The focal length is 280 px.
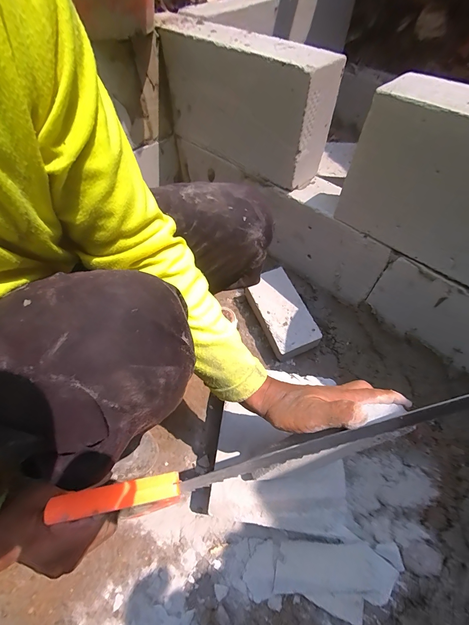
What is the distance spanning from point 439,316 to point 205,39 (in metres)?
0.654

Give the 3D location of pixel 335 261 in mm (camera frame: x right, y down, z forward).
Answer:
(212, -107, 588)

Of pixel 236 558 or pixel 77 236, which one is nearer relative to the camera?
pixel 77 236

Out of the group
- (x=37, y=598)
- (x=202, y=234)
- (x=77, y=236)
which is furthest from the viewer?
(x=37, y=598)

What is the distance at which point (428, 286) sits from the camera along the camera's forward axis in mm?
475

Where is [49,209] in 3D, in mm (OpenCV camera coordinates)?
(-141, -79, 214)

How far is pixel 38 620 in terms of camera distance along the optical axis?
1.281ft

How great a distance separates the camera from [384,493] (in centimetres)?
48.4

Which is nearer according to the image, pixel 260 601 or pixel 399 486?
pixel 260 601

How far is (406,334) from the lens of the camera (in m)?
0.567

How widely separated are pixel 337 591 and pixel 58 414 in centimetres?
48.3

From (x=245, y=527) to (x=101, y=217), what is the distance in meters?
0.509

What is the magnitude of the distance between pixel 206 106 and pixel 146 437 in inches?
26.89

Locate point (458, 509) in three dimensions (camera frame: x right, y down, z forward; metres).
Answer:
(0.364, 0.320, 0.455)

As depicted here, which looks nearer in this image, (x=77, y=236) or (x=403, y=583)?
(x=77, y=236)

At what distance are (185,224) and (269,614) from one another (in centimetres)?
57.1

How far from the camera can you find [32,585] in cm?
41.1

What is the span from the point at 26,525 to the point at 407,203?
60.5 centimetres

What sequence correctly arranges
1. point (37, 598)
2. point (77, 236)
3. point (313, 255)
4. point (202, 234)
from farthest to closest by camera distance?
point (313, 255) → point (37, 598) → point (202, 234) → point (77, 236)

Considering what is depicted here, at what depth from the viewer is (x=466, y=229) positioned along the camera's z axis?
0.391 meters

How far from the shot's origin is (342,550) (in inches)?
16.84

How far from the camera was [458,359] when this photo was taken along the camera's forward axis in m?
0.514

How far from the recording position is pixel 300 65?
0.425 metres
